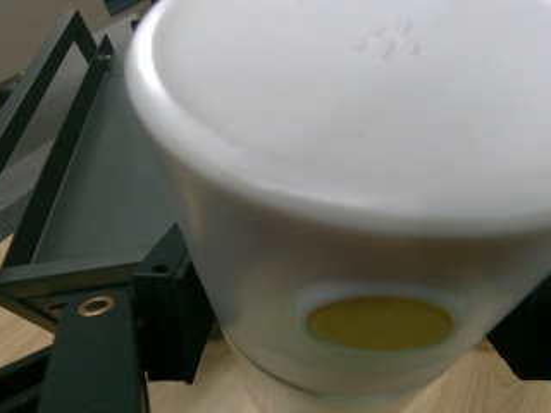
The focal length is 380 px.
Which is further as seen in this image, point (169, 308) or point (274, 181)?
point (169, 308)

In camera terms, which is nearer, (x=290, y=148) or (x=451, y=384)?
(x=290, y=148)

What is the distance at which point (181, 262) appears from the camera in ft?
0.253

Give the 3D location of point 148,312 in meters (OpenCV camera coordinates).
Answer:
(-0.024, 0.021, 0.074)

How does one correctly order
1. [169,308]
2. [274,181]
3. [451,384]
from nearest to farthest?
[274,181] < [169,308] < [451,384]

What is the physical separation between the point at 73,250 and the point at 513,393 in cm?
32.7

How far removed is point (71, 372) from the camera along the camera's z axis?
55 mm

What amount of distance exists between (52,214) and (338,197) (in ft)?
1.032

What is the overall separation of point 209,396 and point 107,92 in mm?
311

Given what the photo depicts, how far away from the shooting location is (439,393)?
0.848 ft

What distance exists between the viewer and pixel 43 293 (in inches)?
8.79

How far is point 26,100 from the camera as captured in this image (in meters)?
0.286

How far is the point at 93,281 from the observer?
219 mm

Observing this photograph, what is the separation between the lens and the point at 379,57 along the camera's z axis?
0.047m

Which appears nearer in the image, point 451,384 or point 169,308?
point 169,308

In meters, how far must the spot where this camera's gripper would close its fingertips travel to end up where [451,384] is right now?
0.222

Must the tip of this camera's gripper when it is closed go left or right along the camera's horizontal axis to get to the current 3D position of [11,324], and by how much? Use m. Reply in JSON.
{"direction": "left", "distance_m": 0.250}

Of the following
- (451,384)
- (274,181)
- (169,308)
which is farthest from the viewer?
(451,384)

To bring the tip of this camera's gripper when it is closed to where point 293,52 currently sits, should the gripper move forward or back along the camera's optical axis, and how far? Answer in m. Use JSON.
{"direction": "back", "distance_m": 0.065}

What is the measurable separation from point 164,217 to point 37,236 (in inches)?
3.54

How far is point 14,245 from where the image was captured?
10.00 inches

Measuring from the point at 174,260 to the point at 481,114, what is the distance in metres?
0.060

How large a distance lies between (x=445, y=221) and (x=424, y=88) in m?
0.018

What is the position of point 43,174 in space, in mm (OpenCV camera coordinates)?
(-181, -25, 302)

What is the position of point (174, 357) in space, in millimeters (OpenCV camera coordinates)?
(-20, 30, 75)

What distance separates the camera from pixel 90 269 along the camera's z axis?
0.213 metres

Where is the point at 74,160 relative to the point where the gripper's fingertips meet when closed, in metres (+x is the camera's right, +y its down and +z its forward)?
(-0.191, -0.048, 0.224)
